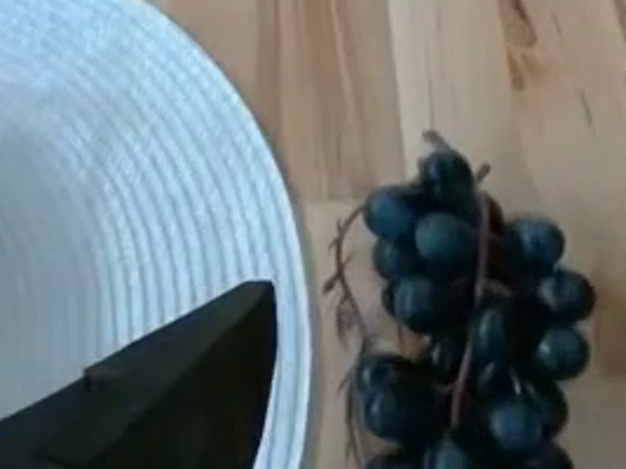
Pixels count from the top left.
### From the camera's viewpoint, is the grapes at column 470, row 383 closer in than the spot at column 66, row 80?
yes

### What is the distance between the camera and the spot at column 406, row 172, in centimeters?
About 28.2 centimeters from the camera.

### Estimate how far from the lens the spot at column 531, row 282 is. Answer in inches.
Roughly 8.8 inches.

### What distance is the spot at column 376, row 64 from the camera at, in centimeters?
Roughly 29.8 centimeters from the viewpoint.

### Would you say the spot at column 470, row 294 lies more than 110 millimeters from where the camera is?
yes

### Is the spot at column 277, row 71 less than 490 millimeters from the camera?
yes

